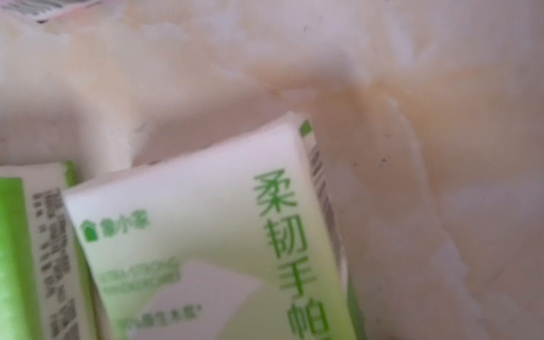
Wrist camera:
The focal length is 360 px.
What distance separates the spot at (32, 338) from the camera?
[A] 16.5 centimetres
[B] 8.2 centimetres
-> B
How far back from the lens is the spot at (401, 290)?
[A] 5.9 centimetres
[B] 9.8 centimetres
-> B
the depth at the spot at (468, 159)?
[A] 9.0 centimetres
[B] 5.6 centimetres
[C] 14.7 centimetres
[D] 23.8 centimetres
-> A
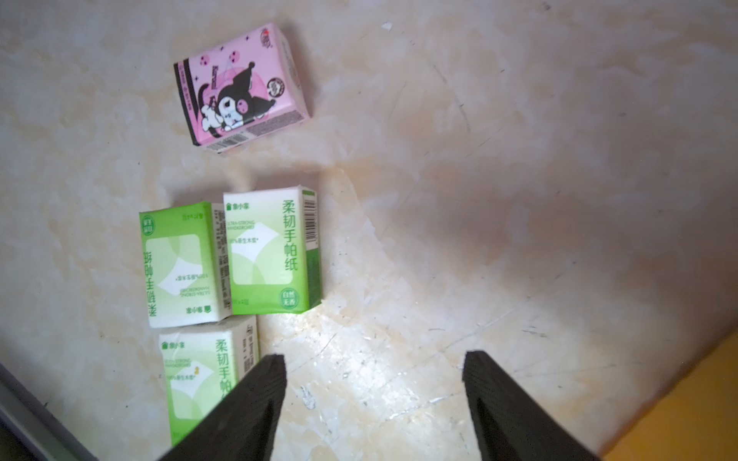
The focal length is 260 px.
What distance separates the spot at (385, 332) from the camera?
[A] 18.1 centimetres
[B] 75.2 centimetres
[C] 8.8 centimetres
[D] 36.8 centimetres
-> A
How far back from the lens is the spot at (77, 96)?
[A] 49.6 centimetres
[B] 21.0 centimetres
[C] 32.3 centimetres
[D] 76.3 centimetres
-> B
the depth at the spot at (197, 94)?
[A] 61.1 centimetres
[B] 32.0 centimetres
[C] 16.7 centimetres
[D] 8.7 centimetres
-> C
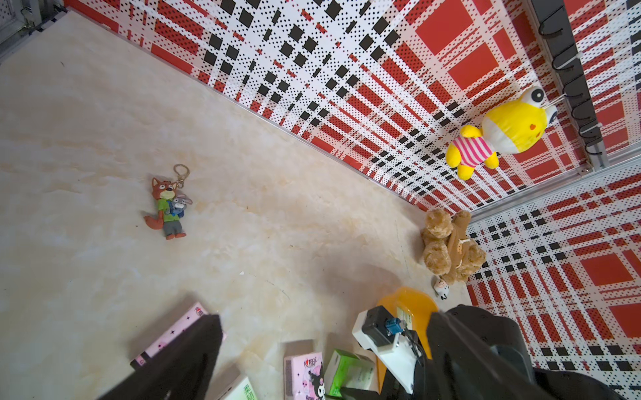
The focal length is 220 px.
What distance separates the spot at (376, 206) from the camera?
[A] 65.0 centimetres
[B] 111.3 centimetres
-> A
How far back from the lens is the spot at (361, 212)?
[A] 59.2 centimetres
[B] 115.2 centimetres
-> A
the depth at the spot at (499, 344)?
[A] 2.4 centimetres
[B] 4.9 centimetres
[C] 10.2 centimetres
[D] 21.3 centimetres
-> D
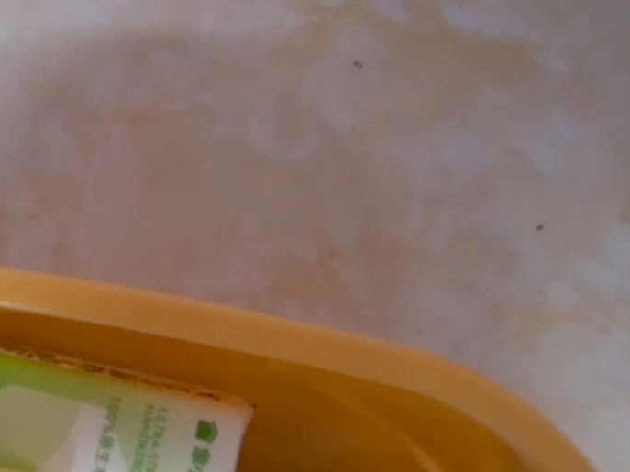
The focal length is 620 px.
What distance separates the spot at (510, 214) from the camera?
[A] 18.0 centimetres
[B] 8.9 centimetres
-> A
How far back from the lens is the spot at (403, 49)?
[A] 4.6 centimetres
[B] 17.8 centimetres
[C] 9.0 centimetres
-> B
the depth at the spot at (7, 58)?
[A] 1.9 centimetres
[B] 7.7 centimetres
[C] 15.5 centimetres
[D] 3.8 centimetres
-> C
